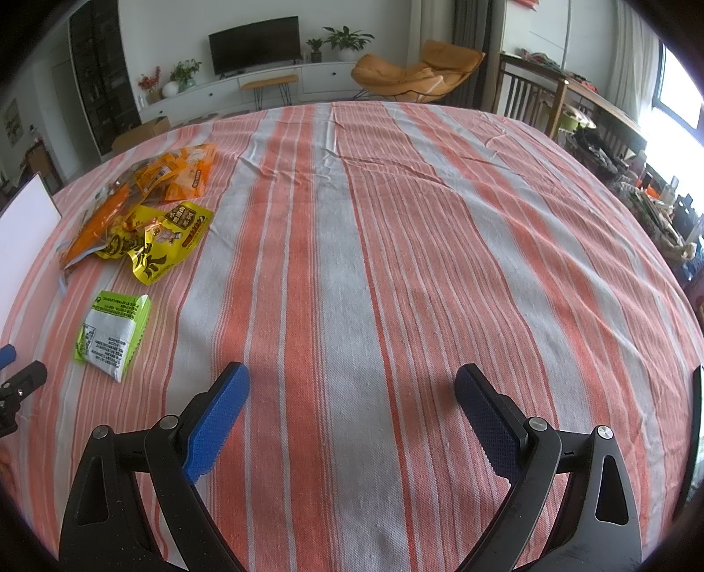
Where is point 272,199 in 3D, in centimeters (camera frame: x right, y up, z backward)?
(-7.2, 8.6, -23.6)

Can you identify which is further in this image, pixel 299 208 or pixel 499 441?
pixel 299 208

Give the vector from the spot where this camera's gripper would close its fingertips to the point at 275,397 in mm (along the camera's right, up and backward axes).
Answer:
(-41, -20, -6)

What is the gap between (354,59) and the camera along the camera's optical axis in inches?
73.29

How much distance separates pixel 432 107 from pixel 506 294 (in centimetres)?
41.2

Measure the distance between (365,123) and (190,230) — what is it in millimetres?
288

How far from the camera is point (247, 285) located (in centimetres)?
18.0

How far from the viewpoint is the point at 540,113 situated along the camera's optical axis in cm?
141.9

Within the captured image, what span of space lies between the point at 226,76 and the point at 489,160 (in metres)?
2.956

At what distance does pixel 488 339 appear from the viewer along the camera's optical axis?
0.497ft

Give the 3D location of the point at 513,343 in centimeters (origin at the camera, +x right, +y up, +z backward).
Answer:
(10.5, -3.3, -14.8)

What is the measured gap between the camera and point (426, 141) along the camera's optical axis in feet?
1.014

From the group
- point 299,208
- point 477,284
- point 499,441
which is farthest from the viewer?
point 299,208

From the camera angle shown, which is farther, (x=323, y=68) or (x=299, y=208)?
(x=323, y=68)

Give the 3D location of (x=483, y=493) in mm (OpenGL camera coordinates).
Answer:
(70, -104, -98)

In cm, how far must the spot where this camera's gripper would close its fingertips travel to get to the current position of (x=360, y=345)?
2.5

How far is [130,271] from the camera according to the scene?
19.3 cm

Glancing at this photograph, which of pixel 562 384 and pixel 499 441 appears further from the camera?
pixel 562 384

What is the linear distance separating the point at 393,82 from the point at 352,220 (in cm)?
170.8

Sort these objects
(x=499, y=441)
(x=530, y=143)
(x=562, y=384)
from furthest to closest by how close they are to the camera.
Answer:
(x=530, y=143)
(x=562, y=384)
(x=499, y=441)

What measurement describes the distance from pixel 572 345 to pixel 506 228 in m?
0.119

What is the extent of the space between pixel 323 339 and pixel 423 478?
9.6 centimetres

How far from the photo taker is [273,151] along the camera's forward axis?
0.967ft

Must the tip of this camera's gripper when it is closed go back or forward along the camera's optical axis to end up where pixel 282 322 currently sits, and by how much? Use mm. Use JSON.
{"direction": "forward", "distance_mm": 33}

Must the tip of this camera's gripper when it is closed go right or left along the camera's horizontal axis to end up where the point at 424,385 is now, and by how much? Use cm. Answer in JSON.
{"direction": "right", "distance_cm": 4.0}

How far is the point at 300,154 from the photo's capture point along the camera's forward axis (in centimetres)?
28.8

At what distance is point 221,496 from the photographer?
0.100 meters
